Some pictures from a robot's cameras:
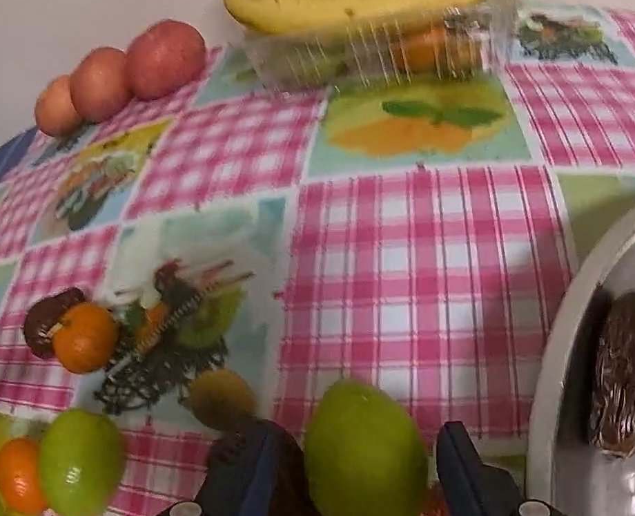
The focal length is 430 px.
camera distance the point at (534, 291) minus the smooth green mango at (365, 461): 2.0 inches
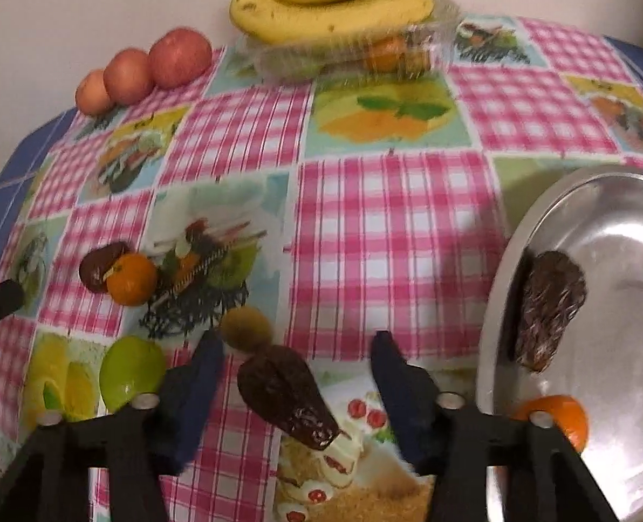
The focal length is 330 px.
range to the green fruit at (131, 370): 5.7 inches
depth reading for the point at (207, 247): 8.0 inches
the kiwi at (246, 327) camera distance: 6.2 inches
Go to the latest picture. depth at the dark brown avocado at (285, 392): 5.2 inches
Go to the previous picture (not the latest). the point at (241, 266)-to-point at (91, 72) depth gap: 5.7 inches
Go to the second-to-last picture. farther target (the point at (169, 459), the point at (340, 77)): the point at (340, 77)
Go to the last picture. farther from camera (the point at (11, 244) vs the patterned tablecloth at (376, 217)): the point at (11, 244)
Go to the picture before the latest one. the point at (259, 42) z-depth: 9.2 inches
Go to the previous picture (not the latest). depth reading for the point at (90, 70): 13.5 inches
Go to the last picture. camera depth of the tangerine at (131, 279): 7.1 inches
